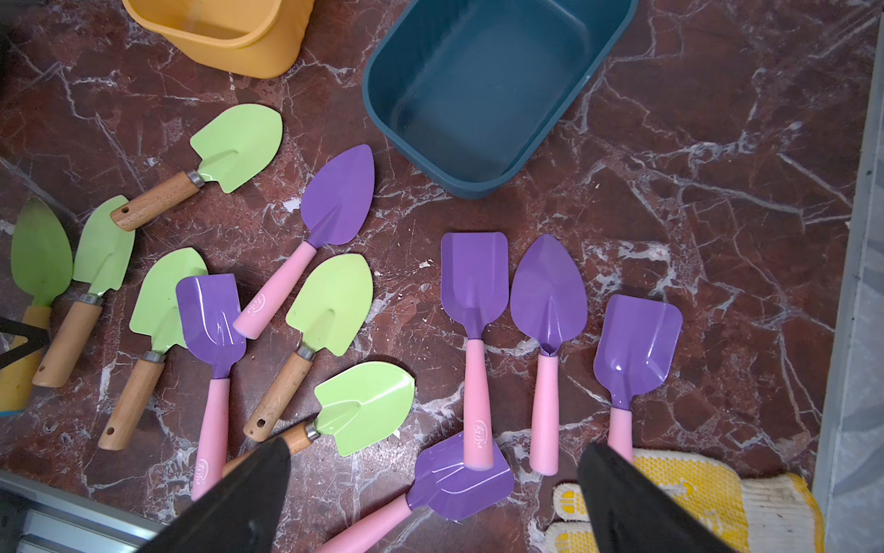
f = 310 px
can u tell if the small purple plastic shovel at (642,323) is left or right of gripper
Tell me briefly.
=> Right, judging by the image.
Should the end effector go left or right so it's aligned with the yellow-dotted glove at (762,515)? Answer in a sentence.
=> I'd say right.
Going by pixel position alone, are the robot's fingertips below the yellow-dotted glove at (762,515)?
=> No.
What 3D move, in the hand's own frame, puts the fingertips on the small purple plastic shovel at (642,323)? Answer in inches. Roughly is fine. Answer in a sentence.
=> Measured from the fingertips in gripper coordinates, the small purple plastic shovel at (642,323) lies 8 in to the right, 3 in down and 7 in forward.
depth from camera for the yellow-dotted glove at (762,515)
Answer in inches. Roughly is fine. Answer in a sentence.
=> The camera is 11 in from the yellow-dotted glove at (762,515).
